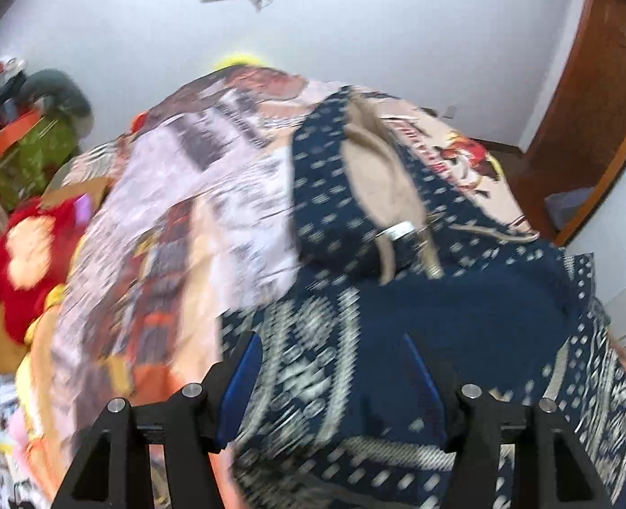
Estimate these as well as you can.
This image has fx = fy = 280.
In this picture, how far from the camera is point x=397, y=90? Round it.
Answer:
134 cm.
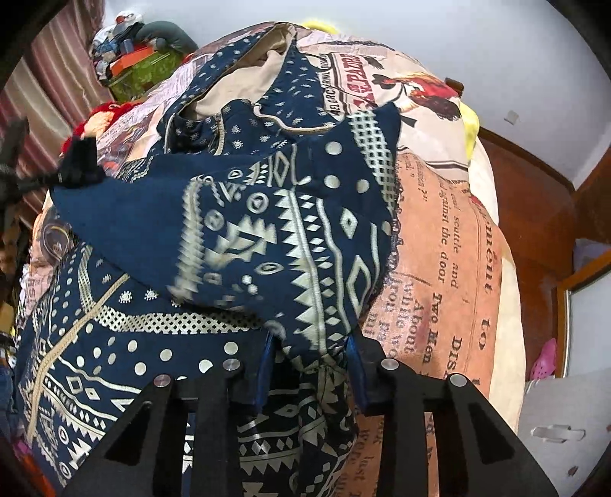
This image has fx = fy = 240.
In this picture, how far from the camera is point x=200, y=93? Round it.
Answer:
24 cm.
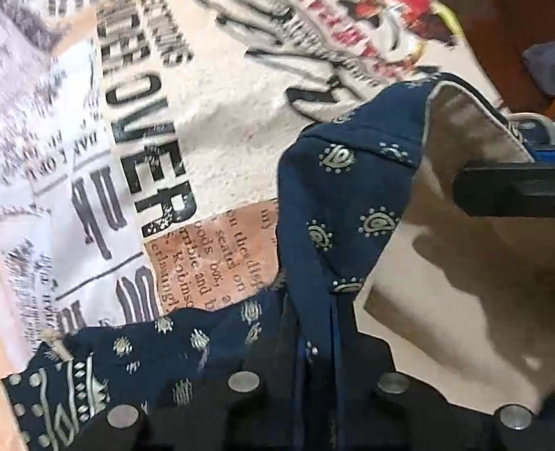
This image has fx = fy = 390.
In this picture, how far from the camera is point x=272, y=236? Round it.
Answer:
26 cm.
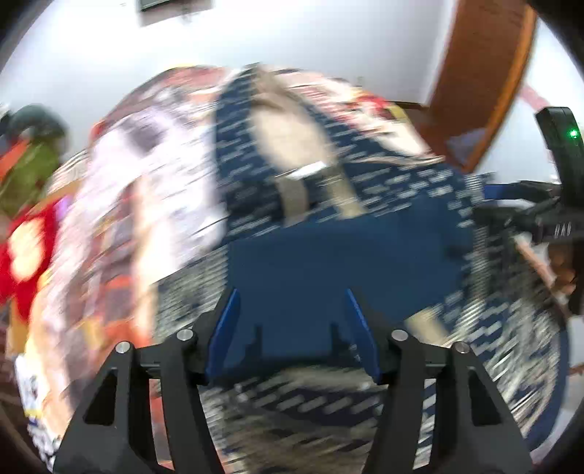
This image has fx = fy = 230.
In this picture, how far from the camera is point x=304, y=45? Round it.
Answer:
106 cm.
